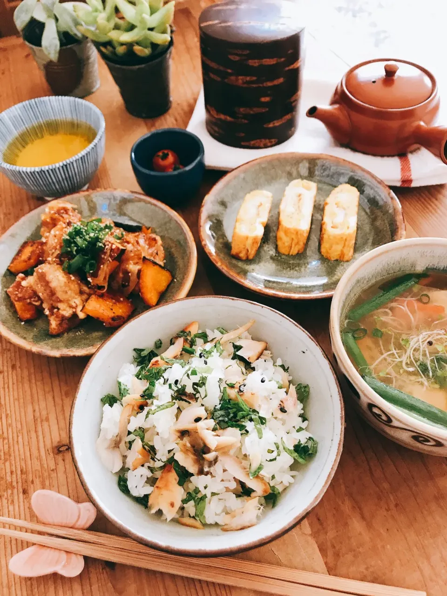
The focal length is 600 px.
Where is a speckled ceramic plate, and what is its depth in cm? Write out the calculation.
Position in the image: (310, 262)
Opposite edges: (201, 239), (399, 206)
Span in pixels = √((399 − 201)² + (239 − 206)²) = 201 px
Real span ≈ 14.4 cm
Distance from the camera = focal length × real span ÷ span in pixels = 600 × 14.4 ÷ 201 = 43.0 cm
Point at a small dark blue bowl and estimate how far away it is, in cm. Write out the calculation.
Position in the image: (169, 180)
Opposite edges: (153, 130), (185, 200)
Span in pixels = √((185 − 153)² + (200 − 130)²) = 77 px
Real span ≈ 5.8 cm
Distance from the camera = focal length × real span ÷ span in pixels = 600 × 5.8 ÷ 77 = 45.2 cm
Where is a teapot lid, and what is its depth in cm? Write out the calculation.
Position in the image: (389, 84)
Opposite edges: (346, 82), (435, 86)
Span in pixels = √((435 − 346)² + (86 − 82)²) = 89 px
Real span ≈ 6.6 cm
Distance from the camera = focal length × real span ÷ span in pixels = 600 × 6.6 ÷ 89 = 44.5 cm
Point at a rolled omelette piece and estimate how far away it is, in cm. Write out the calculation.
Position in the image: (340, 223)
Opposite edges: (334, 260), (345, 184)
Span in pixels = √((345 − 334)² + (260 − 184)²) = 77 px
Real span ≈ 5.3 cm
Distance from the camera = focal length × real span ÷ span in pixels = 600 × 5.3 ÷ 77 = 41.3 cm
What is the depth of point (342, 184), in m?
0.443
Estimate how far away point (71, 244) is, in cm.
39.8
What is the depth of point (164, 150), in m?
0.468
